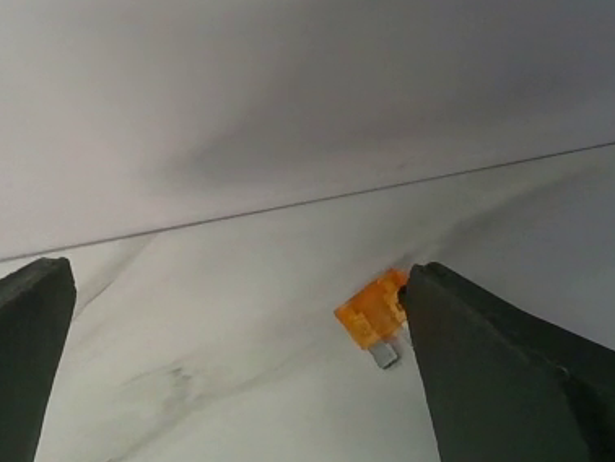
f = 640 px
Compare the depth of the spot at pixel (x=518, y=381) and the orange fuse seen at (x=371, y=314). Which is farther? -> Looks like the orange fuse seen at (x=371, y=314).
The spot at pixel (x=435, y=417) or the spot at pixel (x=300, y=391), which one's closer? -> That's the spot at pixel (x=435, y=417).
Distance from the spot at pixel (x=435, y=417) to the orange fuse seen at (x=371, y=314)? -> ~1.3 in
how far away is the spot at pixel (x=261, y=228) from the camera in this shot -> The camera is 7.6 in from the spot at pixel (x=261, y=228).
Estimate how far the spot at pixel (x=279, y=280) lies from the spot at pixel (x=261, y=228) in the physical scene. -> 0.7 in or so.
